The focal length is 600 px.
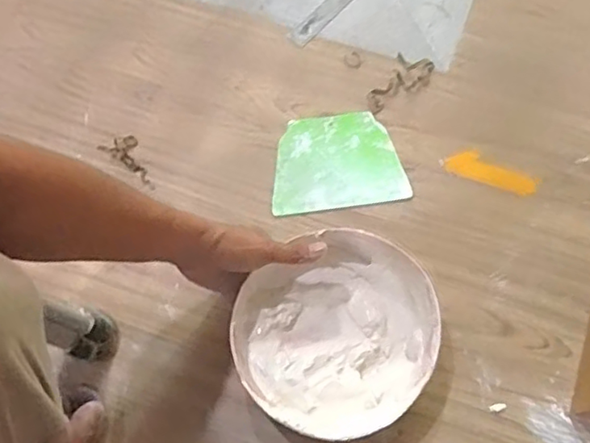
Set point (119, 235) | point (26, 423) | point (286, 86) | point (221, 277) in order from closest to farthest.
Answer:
point (26, 423) → point (119, 235) → point (221, 277) → point (286, 86)

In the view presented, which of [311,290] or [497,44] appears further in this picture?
[497,44]

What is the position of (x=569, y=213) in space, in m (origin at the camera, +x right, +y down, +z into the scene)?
(0.331, -0.009, 0.695)

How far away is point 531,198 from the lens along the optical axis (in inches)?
27.82

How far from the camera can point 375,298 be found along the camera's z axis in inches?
26.35

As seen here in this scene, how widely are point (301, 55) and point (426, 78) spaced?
17.2cm

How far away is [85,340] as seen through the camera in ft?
2.131

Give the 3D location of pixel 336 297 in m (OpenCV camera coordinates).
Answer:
(0.046, 0.084, 0.661)

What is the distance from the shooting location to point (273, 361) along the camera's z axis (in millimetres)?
641

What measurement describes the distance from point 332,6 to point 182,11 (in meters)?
0.211

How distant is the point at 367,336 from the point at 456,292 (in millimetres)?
116

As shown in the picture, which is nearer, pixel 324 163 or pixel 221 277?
pixel 221 277

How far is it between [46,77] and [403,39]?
0.485 meters

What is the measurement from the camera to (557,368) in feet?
2.076

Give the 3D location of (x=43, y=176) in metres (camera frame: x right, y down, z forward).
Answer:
(-0.177, -0.032, 0.436)

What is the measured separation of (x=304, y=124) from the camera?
2.509ft

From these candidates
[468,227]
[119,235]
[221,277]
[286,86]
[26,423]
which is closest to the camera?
[26,423]

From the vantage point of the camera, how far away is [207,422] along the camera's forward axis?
25.28 inches

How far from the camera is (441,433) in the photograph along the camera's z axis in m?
0.622

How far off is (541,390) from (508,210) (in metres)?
0.209

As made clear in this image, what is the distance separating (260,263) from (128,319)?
191mm

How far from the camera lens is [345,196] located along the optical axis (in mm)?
728

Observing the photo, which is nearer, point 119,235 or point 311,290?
point 119,235
